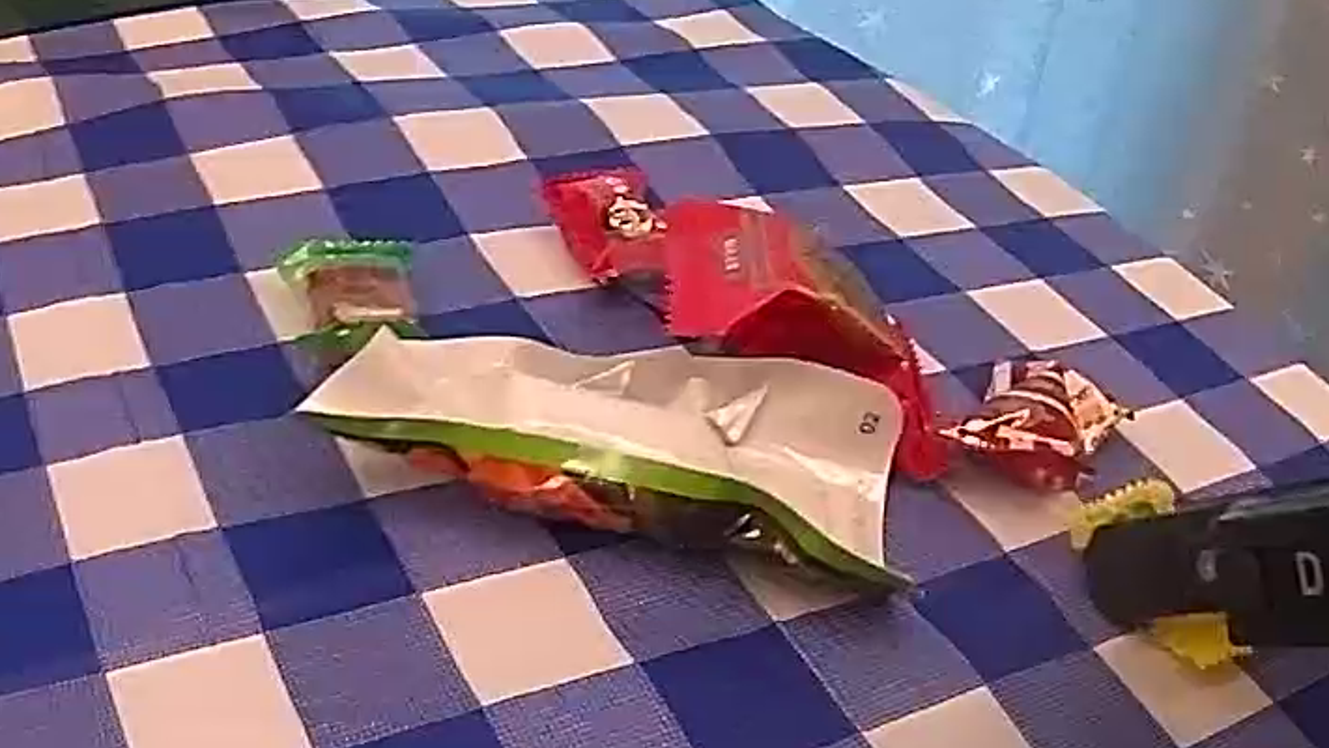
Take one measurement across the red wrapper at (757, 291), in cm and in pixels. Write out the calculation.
Actual size: about 6.1 cm
Edges: (666, 236), (924, 392)
Apparent size = sqrt((924 - 666)^2 + (392 - 236)^2) = 301 px
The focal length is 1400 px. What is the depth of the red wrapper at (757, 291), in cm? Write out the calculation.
Distance = focal length * actual size / apparent size = 1400 * 6.1 / 301 = 28.4 cm
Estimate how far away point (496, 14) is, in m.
0.438
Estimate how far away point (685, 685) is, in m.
0.231
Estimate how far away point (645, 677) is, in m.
0.231
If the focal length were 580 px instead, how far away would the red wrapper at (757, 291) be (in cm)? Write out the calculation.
Distance = focal length * actual size / apparent size = 580 * 6.1 / 301 = 11.8 cm
